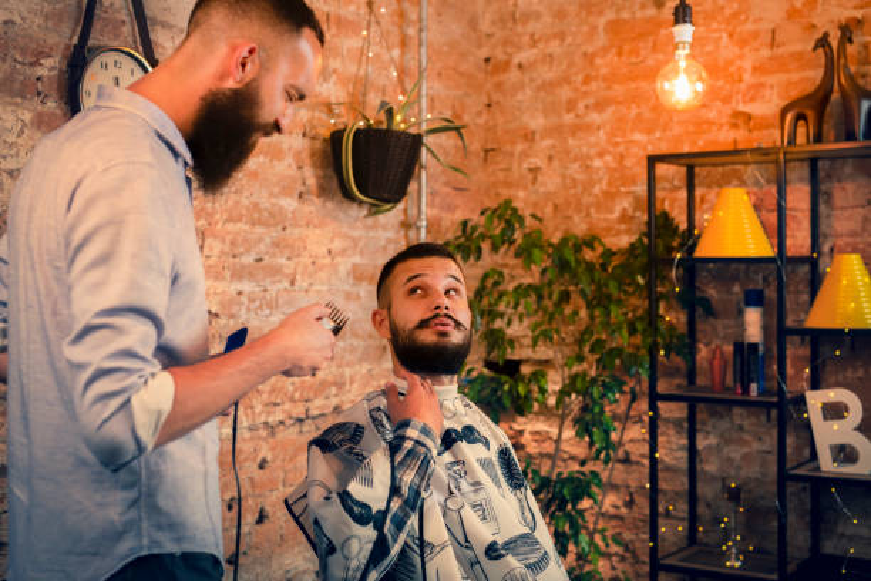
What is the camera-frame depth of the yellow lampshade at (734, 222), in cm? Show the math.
Opposite edges: (693, 253), (775, 253)
Physical size across the line of sight ≈ 30.8 cm
Apparent size = 775 - 693 = 82 px
Focal length ≈ 840 px
Distance = focal length × physical size / apparent size = 840 × 30.8 / 82 = 315.5 cm
